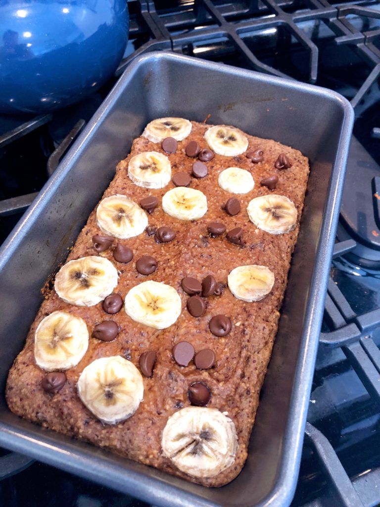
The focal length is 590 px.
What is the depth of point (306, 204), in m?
0.345
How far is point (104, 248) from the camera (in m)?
0.316
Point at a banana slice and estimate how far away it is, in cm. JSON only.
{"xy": [199, 441], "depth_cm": 26.1}
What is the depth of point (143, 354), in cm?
28.4
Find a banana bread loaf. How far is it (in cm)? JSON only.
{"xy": [170, 302], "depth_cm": 29.7}
